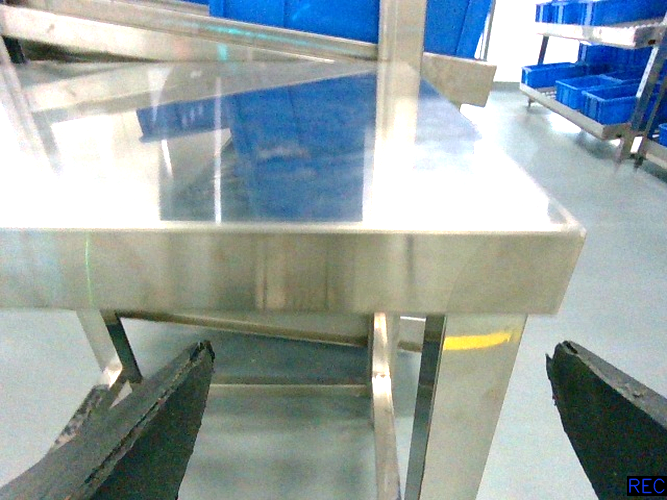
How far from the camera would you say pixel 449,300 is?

approximately 18.0cm

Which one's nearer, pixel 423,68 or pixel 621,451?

pixel 621,451

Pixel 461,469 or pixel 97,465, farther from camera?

pixel 461,469

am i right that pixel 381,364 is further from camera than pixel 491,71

yes

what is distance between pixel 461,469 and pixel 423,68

approximately 63.7cm

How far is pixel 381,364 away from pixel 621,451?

approximately 82.3cm

